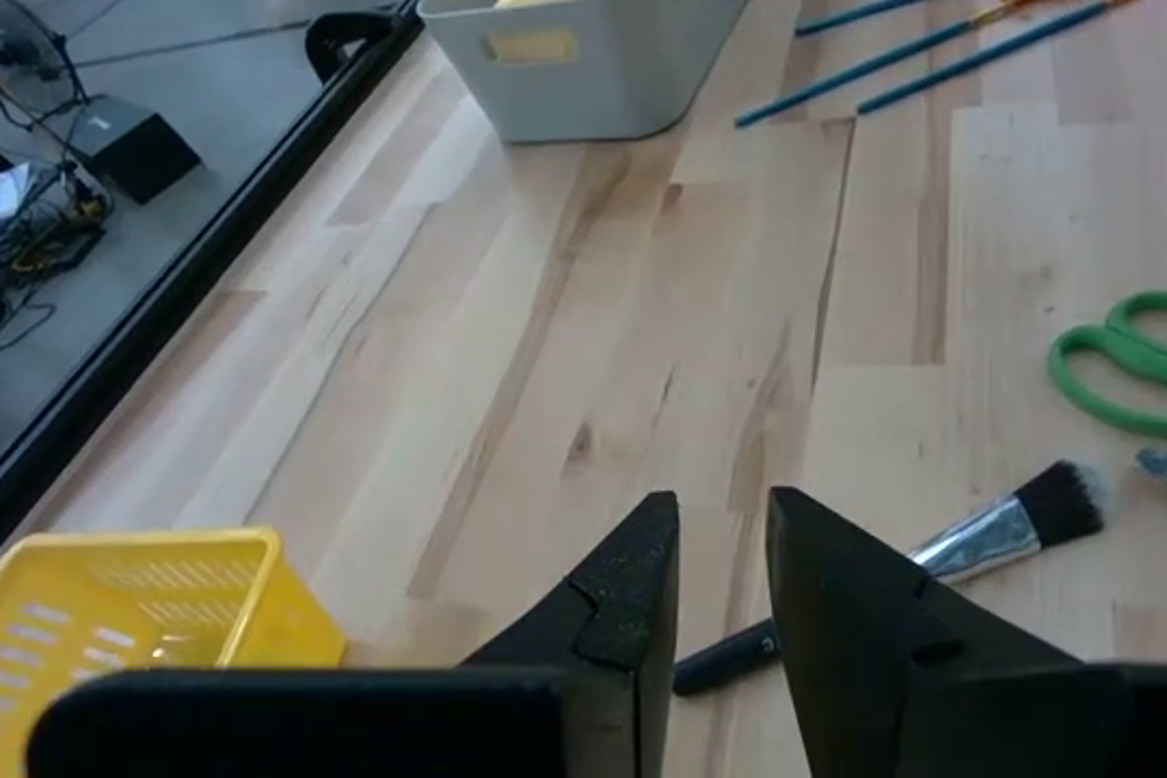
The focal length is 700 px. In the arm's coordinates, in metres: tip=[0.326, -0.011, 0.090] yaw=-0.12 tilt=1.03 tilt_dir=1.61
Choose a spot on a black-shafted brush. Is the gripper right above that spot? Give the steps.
Black-shafted brush: pixel (1051, 511)
Spot straight below the gripper: (797, 701)
Offset right in the picture ≈ 0.079 m
Offset up in the picture ≈ 0.045 m
Picture right, in the arm's axes = (cos(yaw), sin(yaw)) = (cos(-0.12), sin(-0.12)) = (0.993, -0.120)
Picture up, in the arm's axes = (-sin(yaw), cos(yaw)) = (0.120, 0.993)
Move = offset right × picture right + offset up × picture up = 0.079 × (0.993, -0.120) + 0.045 × (0.120, 0.993) = (0.084, 0.035) m
Goal = tip + move = (0.326, -0.011) + (0.084, 0.035) = (0.410, 0.024) m
Distance to move = √(0.084² + 0.035²) = 0.091 m
Lined up (within 0.02 m)? 0.091 ≥ 0.02, so no
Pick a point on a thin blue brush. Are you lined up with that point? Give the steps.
Thin blue brush: pixel (984, 55)
Spot straight below the gripper: (797, 701)
Offset right in the picture ≈ 0.130 m
Offset up in the picture ≈ 0.293 m
Picture right, in the arm's axes = (cos(yaw), sin(yaw)) = (cos(-0.12), sin(-0.12)) = (0.993, -0.120)
Picture up, in the arm's axes = (-sin(yaw), cos(yaw)) = (0.120, 0.993)
Move = offset right × picture right + offset up × picture up = 0.130 × (0.993, -0.120) + 0.293 × (0.120, 0.993) = (0.164, 0.275) m
Goal = tip + move = (0.326, -0.011) + (0.164, 0.275) = (0.490, 0.264) m
Distance to move = √(0.164² + 0.275²) = 0.320 m
Lined up (within 0.02 m)? 0.320 ≥ 0.02, so no
